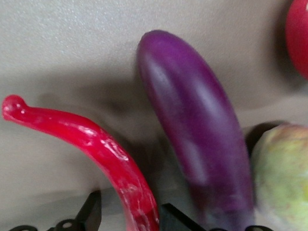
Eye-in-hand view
What's the camera's distance to the red chili pepper at 103,159? Reply in plain English.

From the viewpoint of this photo, the red chili pepper at 103,159 is 120mm away.

Which is more close to camera, the spot at pixel 127,131 or the spot at pixel 68,126? Reply in plain English.

Of the spot at pixel 127,131 and the spot at pixel 68,126, the camera is closer to the spot at pixel 68,126.

Can you estimate how far the spot at pixel 41,25 is from the spot at pixel 68,126? Reply in plain English.

Straight-line distance, the spot at pixel 68,126 to the spot at pixel 41,25: 56mm.

distance from camera to the spot at pixel 302,6? Reply in plain English.

The spot at pixel 302,6 lies at roughly 121mm from the camera.

Along the viewing direction, how far away is the spot at pixel 272,195? Reply in plain English.

From the lens, the spot at pixel 272,195 is about 127mm away.

